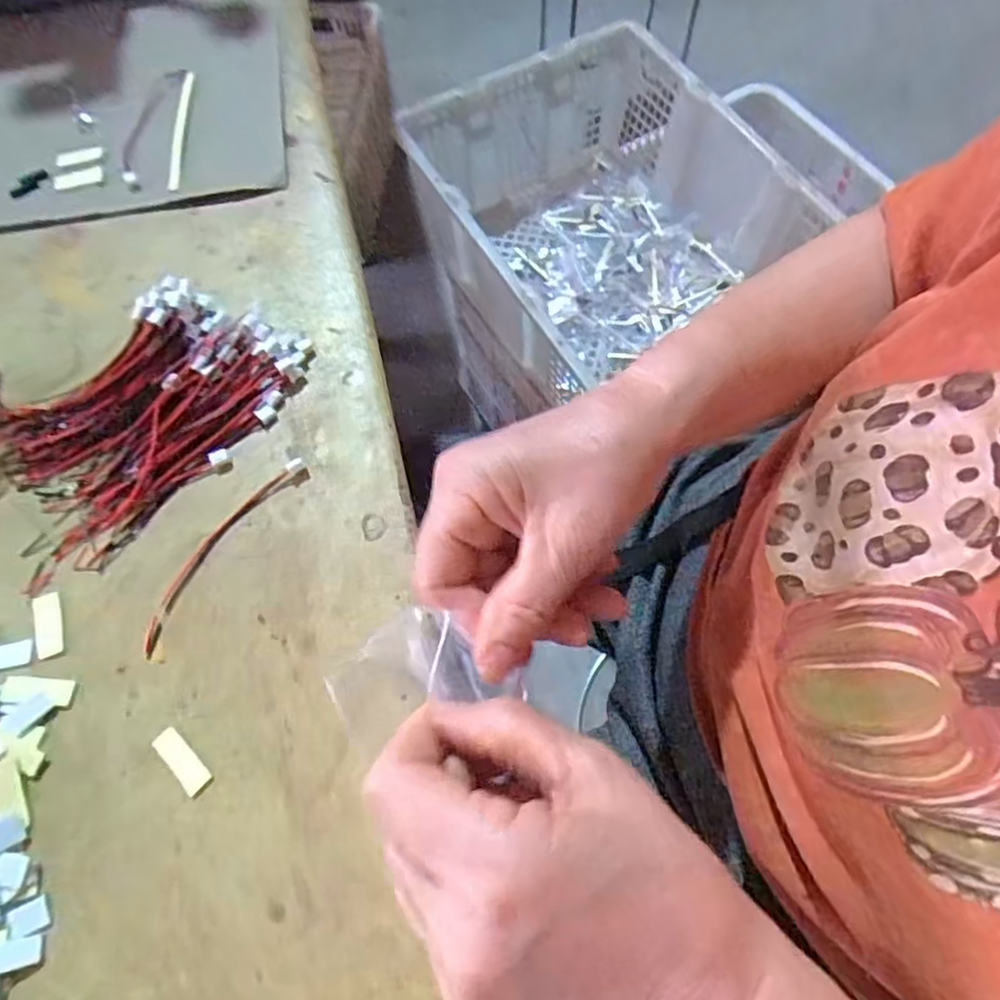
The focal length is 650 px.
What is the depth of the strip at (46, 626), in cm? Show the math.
Endpoints: (46, 593), (51, 658)
Physical size ≈ 2.8 cm
Apparent size = √((51 − 46)² + (658 − 593)²) = 65 px
Distance from the camera = focal length × physical size / apparent size = 650 × 2.8 / 65 = 28.0 cm
